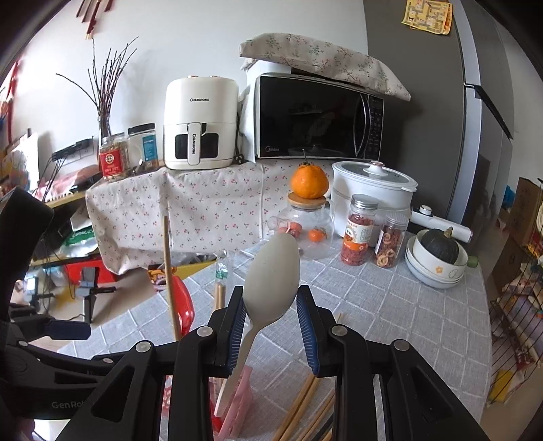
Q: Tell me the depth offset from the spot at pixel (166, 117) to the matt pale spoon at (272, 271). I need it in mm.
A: -377 mm
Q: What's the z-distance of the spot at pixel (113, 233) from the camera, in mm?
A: 538 mm
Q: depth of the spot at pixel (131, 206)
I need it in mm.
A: 528 mm
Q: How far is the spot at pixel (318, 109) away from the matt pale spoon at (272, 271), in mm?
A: 584 mm
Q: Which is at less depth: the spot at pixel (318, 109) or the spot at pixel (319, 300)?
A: The spot at pixel (319, 300)
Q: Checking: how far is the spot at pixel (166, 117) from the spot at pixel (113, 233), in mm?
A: 404 mm
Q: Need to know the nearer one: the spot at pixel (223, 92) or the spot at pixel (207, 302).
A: The spot at pixel (207, 302)
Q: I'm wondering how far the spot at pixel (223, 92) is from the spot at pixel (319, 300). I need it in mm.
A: 589 mm
